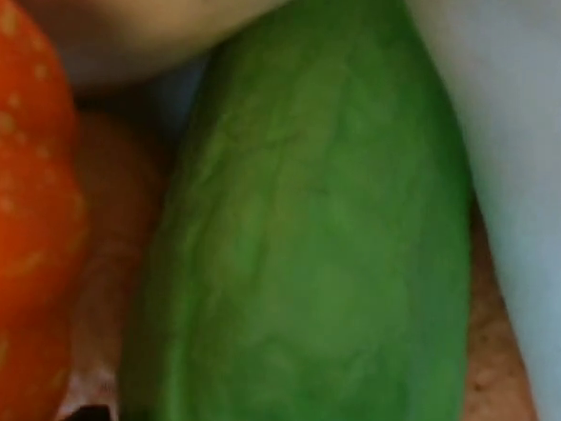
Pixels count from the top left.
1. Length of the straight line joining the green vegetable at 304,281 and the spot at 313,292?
0.002 m
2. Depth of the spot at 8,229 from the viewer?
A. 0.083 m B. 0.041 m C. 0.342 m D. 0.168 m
A
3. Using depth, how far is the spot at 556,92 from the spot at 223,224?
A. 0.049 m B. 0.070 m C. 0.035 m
A
